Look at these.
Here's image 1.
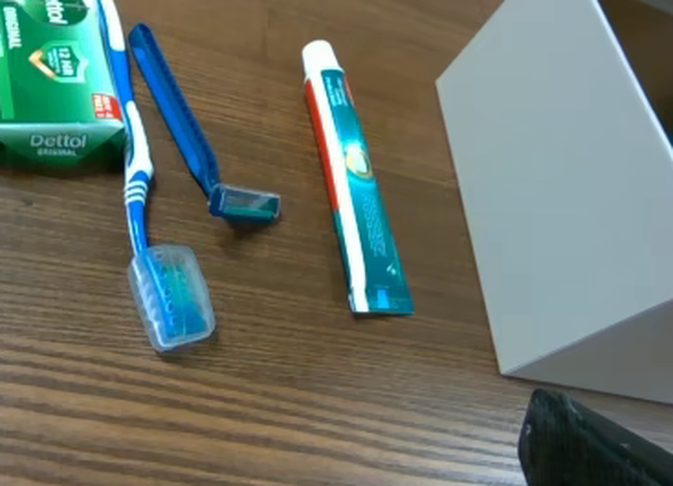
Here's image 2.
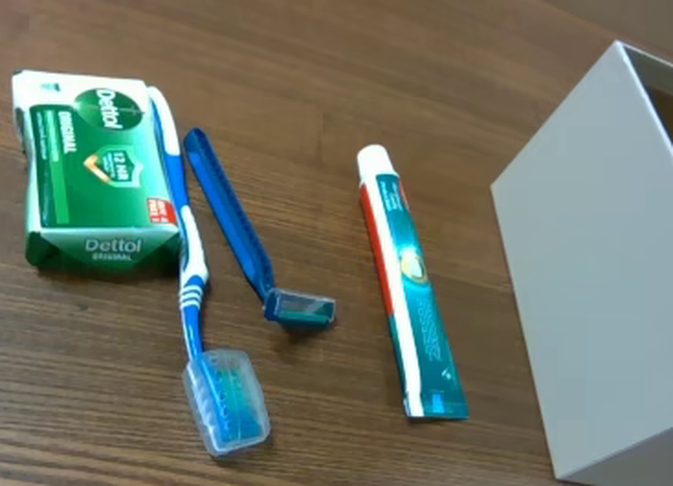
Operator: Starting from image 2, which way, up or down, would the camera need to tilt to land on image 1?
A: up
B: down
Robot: B
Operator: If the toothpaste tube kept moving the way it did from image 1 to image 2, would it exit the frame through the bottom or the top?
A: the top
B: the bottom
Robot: B
